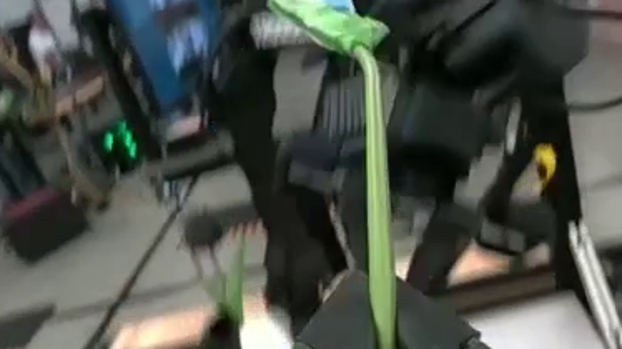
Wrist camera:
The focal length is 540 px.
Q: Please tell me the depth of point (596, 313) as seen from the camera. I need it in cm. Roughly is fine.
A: 61 cm.
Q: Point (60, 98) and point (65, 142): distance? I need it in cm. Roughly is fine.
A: 35 cm.
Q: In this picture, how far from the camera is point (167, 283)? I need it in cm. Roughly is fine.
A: 289 cm.
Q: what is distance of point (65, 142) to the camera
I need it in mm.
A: 4387 mm.
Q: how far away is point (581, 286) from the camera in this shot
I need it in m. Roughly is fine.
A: 0.65 m.
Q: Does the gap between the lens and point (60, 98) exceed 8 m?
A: No.
